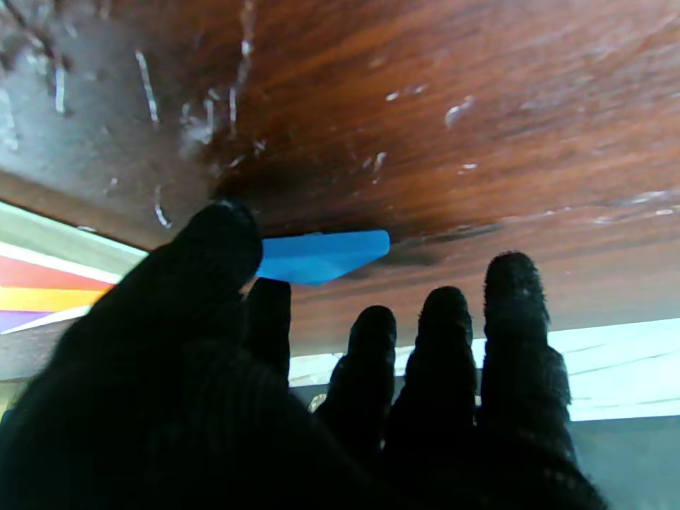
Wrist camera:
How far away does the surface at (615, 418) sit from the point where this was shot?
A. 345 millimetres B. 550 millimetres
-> A.
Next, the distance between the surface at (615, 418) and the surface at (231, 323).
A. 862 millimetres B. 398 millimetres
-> B.
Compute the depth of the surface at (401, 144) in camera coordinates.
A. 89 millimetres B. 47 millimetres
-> A.
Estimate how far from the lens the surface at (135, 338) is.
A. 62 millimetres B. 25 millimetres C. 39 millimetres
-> A.
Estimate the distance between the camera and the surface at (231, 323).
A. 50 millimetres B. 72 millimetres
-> B.
